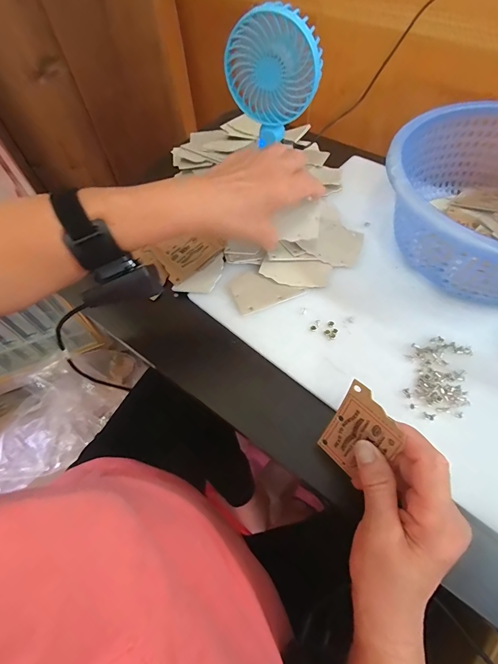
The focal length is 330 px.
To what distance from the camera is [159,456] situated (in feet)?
2.488

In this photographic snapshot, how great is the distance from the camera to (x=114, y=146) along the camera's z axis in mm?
764

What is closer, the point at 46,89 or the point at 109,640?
the point at 109,640

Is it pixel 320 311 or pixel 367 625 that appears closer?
pixel 367 625

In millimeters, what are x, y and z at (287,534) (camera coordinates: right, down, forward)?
(52, 276, 456)

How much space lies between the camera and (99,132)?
2.382ft

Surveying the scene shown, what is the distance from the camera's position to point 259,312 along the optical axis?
0.389 meters

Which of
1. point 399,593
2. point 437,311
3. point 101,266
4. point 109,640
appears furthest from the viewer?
point 437,311

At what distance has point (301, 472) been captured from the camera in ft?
1.235

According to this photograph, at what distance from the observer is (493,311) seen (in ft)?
1.210

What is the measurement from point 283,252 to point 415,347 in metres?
0.187

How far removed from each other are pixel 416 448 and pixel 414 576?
3.05 inches

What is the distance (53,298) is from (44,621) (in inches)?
32.63

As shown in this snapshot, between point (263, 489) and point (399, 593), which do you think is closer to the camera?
point (399, 593)

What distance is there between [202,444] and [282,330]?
0.509 meters

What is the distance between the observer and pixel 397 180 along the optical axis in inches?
13.48

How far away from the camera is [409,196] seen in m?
0.336

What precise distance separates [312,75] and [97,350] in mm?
949

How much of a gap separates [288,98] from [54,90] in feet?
1.743

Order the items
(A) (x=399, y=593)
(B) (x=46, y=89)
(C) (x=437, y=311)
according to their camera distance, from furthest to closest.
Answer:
1. (B) (x=46, y=89)
2. (C) (x=437, y=311)
3. (A) (x=399, y=593)

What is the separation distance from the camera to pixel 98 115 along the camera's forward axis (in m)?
0.703

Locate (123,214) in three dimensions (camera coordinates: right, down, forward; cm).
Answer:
(-10.3, -9.6, 27.4)

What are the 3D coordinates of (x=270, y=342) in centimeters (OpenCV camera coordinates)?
(2.3, 1.1, 37.1)
